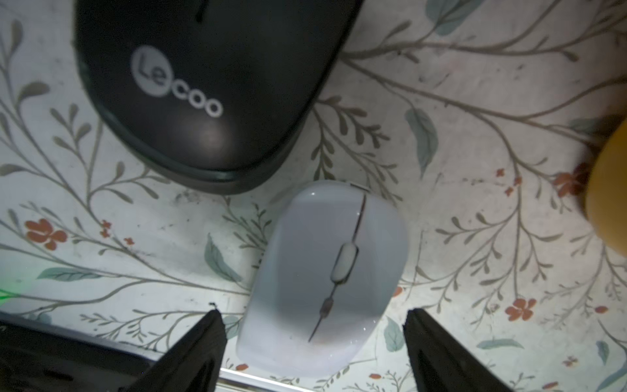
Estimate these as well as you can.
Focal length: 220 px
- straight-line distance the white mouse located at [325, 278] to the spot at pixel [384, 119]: 6 cm
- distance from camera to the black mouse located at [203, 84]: 5 cm
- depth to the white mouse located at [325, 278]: 8 cm
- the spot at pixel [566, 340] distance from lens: 13 cm
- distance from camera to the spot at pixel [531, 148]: 9 cm
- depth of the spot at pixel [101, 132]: 8 cm
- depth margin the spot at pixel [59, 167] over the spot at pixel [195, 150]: 3 cm
